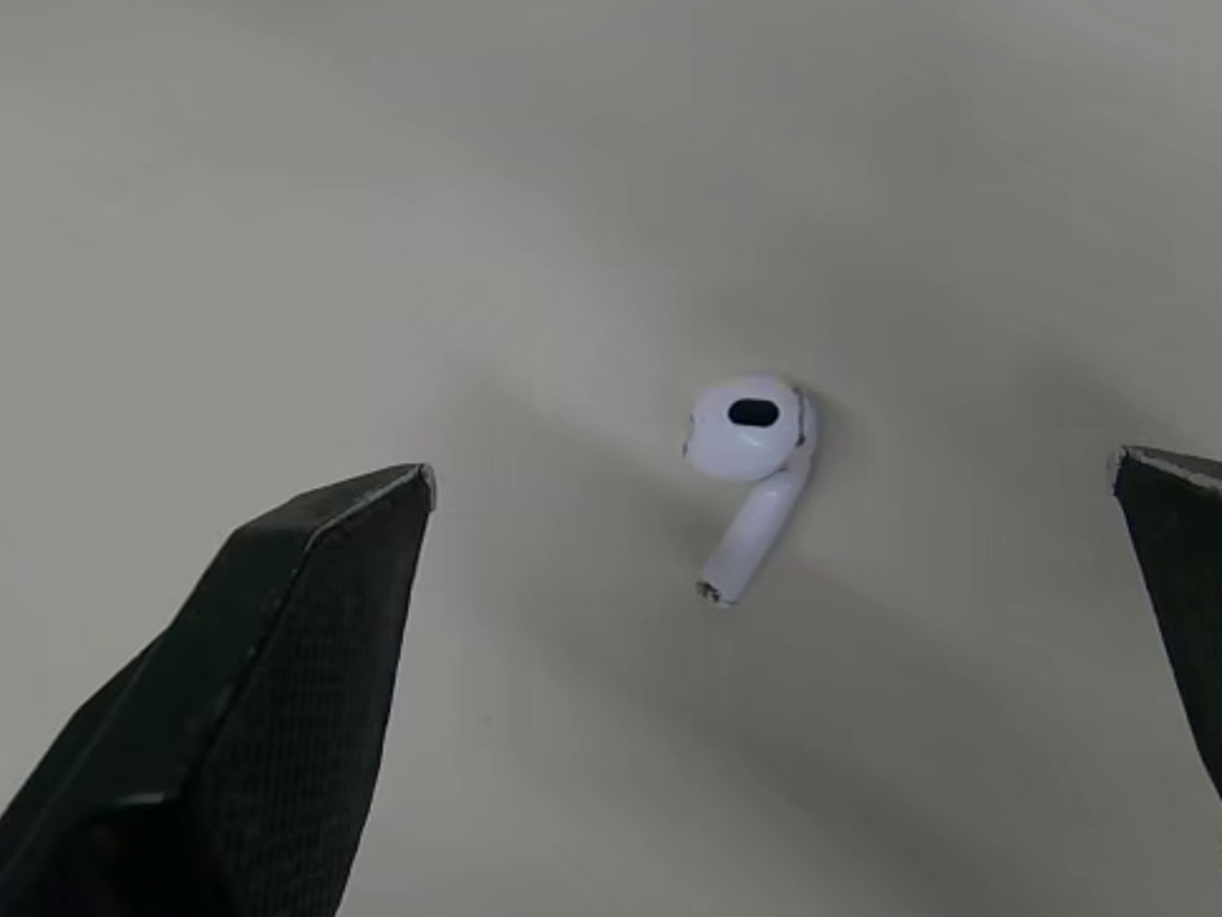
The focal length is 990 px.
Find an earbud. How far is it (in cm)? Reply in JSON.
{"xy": [752, 432], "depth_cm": 12.7}
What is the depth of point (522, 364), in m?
0.14
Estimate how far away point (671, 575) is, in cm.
13.9
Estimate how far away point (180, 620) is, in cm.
6.5
